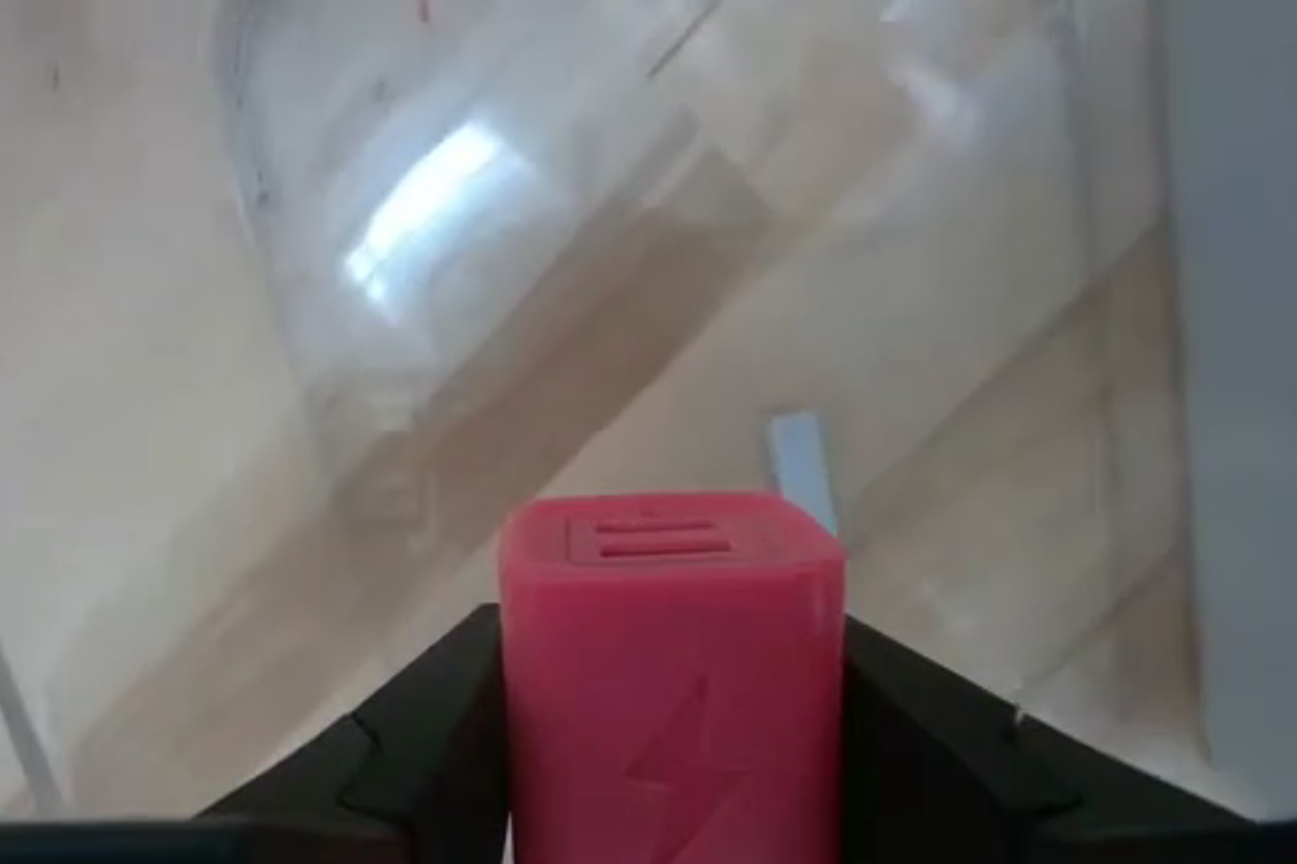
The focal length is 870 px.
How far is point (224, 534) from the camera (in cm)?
16.1
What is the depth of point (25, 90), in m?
0.144
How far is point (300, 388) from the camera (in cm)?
15.7
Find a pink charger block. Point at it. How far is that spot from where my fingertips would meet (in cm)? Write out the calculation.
Where the fingertips would meet: at (666, 646), depth ≈ 11.0 cm
Pink charger block: at (671, 711), depth ≈ 8.1 cm
Forward = object depth - fingertip depth = 8.1 - 11.0 = -2.9 cm
Right of the fingertips ≈ -0.2 cm
Down from the fingertips ≈ 0.1 cm
Distance = √(forward² + right² + down²) = √((-2.9)² + (-0.2)² + 0.1²) = 2.9 cm
